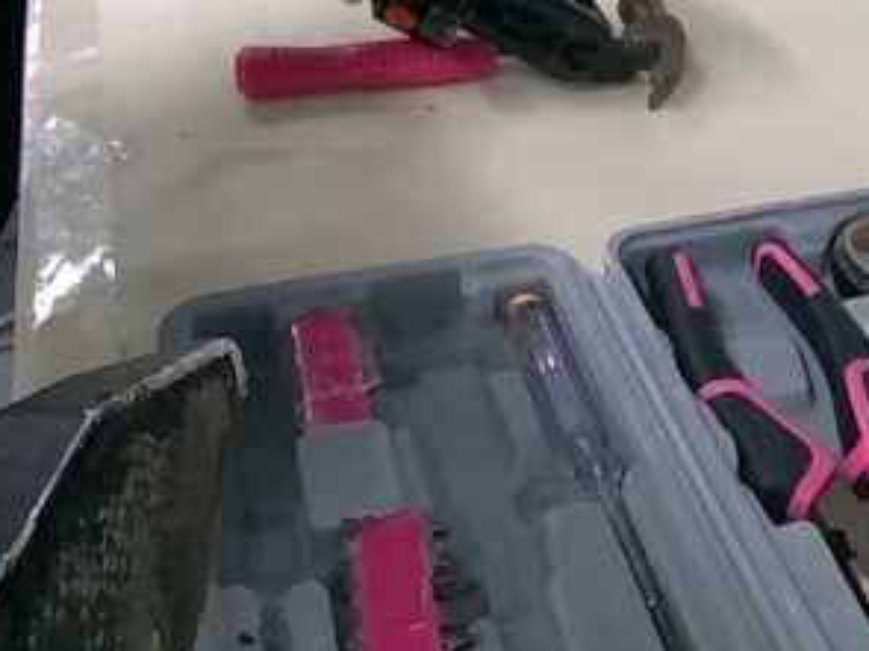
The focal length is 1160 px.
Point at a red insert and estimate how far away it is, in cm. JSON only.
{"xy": [399, 623], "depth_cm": 24.9}
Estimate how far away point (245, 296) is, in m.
0.329
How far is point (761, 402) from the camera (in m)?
0.300
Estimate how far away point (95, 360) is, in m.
0.337
